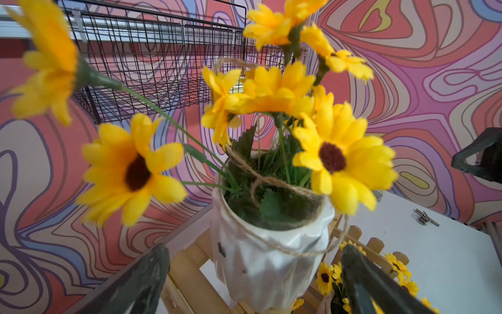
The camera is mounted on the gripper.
Right now, the white ribbed sunflower pot at (265, 277) is 2.2 centimeters from the gripper tips.
